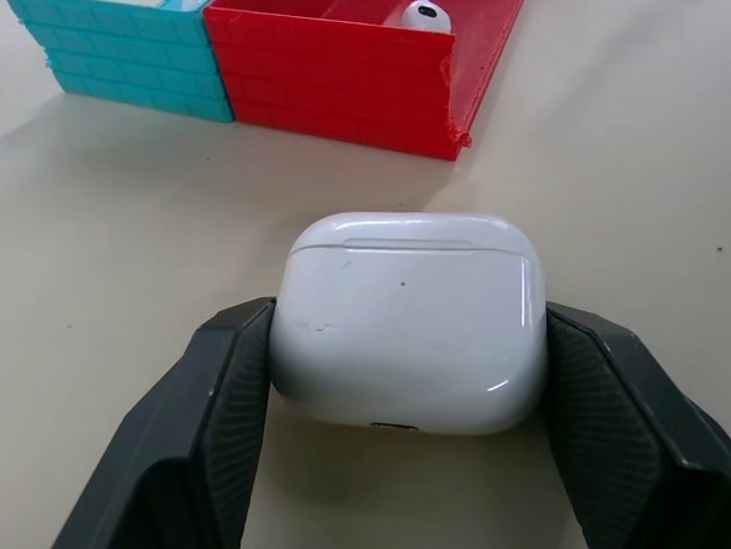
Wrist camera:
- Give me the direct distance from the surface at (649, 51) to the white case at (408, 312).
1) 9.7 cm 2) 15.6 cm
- 2
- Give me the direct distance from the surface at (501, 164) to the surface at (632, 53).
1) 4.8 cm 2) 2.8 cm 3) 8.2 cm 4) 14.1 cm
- 3
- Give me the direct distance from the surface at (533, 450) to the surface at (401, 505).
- 2.4 cm.
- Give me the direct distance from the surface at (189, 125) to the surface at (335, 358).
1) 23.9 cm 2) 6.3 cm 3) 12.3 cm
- 3
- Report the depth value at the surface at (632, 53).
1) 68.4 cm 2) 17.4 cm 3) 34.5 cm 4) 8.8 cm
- 2
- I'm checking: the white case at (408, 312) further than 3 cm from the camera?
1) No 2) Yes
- 2
